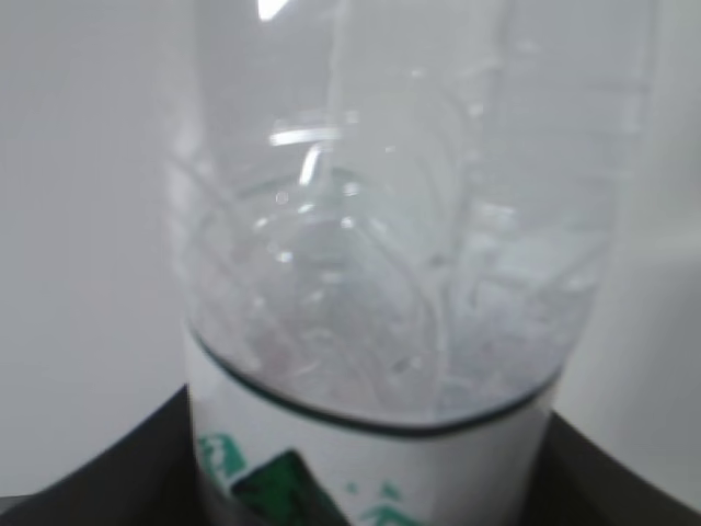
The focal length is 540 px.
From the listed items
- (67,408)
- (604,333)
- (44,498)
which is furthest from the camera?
(67,408)

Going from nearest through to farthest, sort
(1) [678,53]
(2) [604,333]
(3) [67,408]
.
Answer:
(1) [678,53] < (2) [604,333] < (3) [67,408]

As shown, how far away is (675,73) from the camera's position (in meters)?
0.221

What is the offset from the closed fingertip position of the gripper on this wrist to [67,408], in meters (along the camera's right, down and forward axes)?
(-0.174, 0.067, 0.210)

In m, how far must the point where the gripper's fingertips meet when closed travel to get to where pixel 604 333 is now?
0.190

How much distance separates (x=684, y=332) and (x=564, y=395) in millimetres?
94

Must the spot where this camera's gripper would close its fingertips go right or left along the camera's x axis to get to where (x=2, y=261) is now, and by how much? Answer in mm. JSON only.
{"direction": "left", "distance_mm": 200}

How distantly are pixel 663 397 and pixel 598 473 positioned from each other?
0.182 meters

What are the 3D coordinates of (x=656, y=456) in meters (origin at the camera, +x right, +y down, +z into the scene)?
(0.132, 0.091, 0.234)

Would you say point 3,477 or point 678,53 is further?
point 3,477

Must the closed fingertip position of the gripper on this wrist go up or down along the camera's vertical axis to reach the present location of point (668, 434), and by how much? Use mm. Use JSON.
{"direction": "down", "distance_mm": 47}

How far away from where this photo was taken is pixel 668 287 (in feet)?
0.742

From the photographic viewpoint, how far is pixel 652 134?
23.4 centimetres

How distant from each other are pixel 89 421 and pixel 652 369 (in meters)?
0.310

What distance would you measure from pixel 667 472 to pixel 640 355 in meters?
0.049

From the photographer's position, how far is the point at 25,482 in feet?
1.096

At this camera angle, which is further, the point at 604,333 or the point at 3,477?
the point at 3,477

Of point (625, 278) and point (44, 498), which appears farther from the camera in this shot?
point (625, 278)

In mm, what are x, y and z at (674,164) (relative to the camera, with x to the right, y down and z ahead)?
(132, -33, 222)

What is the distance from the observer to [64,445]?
1.087ft

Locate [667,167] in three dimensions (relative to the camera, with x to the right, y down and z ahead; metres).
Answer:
(0.131, -0.032, 0.226)

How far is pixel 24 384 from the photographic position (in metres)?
0.326

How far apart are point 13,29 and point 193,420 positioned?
289mm

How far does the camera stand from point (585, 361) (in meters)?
0.280

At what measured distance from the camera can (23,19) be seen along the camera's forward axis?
0.289 m

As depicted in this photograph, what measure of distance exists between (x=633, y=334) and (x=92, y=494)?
239mm

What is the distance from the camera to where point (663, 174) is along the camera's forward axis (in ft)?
0.747
